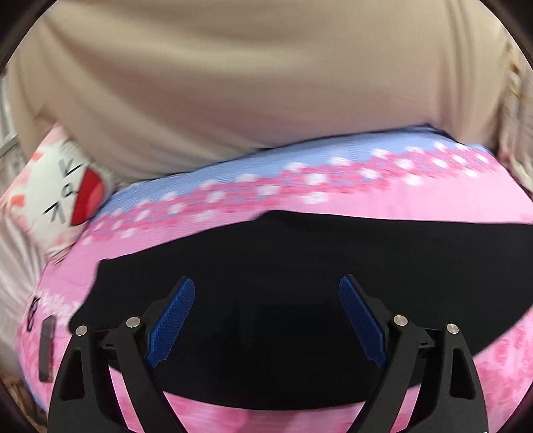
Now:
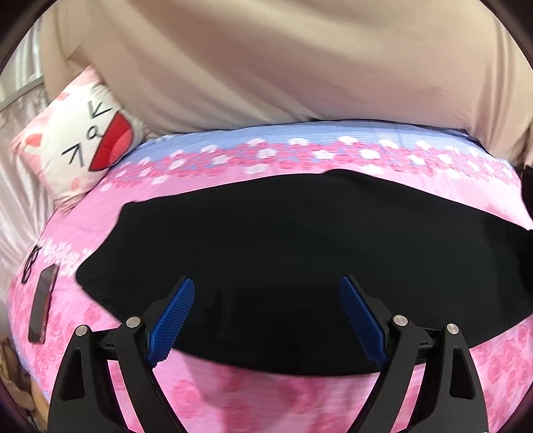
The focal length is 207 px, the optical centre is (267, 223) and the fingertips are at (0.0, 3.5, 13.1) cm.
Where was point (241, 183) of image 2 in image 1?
[191, 235]
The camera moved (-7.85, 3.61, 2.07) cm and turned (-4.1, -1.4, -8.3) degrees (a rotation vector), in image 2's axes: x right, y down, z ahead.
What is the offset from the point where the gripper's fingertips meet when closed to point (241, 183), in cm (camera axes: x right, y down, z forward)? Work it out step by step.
Match in image 1: (191, 235)
Lens distortion: too large to triangulate
Estimated depth ≈ 29.0 cm
Right of the camera ≈ -3.7 cm
Down from the camera ≈ -5.8 cm
Offset = (right, down, depth) - fingertips = (-3.7, -5.8, 29.0) - (0.0, 3.5, 13.1) = (-3.7, -9.3, 15.9) cm
Is that point where the fingertips would close? no
